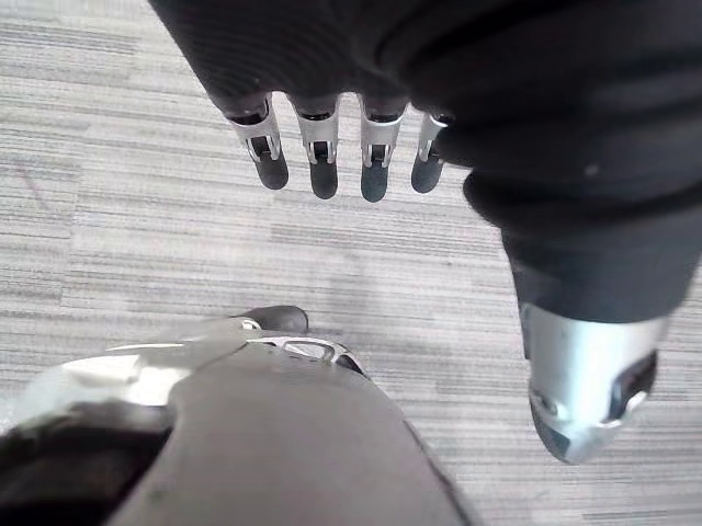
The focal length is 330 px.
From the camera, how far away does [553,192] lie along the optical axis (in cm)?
6.1

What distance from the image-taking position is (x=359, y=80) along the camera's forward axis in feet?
0.286

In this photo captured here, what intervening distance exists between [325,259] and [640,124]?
1.805 feet

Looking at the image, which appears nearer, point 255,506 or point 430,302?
point 255,506

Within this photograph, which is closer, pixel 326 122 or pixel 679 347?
pixel 326 122

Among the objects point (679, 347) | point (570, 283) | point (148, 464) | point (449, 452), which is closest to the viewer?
point (570, 283)

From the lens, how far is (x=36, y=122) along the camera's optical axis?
1.790 feet

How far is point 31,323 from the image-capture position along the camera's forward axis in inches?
20.11

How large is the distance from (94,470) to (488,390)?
1.957 ft

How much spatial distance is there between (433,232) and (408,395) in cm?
29.6

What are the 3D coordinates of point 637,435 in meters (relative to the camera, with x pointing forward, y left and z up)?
(0.646, -0.536, -0.316)

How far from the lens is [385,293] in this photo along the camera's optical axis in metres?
0.599

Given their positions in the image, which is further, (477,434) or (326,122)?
(477,434)

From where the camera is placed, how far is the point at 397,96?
10.5 cm

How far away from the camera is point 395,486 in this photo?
14.2cm

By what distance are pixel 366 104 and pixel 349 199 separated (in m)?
0.496

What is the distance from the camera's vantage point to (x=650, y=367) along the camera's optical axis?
0.080 metres

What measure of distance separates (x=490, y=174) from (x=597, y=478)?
0.800m

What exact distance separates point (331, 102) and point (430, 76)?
2.39 inches

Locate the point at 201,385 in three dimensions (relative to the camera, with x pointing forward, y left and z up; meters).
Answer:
(0.179, 0.085, -0.060)

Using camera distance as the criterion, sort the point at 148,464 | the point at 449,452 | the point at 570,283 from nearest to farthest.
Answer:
the point at 570,283
the point at 148,464
the point at 449,452

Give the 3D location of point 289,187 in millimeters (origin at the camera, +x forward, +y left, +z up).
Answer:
(593, 127, 150)

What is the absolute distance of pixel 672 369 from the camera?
0.675 m
